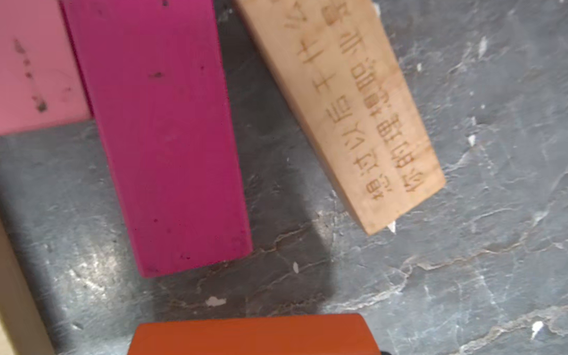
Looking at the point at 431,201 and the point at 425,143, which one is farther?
the point at 431,201

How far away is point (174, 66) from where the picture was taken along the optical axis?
0.07 metres

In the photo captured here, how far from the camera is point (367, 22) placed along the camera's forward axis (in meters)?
0.08

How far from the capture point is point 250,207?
100mm

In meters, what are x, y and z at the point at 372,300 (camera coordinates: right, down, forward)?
(0.029, 0.039, 0.120)

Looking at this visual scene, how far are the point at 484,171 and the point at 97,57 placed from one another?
112mm

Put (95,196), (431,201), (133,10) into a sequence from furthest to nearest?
(431,201) > (95,196) > (133,10)

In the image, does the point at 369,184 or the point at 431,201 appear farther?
the point at 431,201

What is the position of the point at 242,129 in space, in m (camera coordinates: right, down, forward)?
(-0.011, -0.012, 0.093)

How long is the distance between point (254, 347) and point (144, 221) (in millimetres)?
38

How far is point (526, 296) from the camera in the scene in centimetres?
13.5

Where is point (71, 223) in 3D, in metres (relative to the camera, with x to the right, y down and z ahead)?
(-0.057, 0.012, 0.089)

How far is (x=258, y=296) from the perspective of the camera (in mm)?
109

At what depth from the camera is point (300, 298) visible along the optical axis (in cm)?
11.3

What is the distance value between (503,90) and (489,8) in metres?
0.02

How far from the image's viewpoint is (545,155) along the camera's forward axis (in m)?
0.12

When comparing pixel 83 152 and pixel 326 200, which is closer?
pixel 83 152

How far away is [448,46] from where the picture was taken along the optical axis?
0.10 meters

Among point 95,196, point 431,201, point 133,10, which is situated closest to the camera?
point 133,10

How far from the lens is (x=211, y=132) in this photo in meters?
0.08

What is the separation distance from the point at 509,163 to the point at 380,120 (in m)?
0.06

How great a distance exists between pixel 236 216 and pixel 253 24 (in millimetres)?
40

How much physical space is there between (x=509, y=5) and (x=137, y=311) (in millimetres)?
133
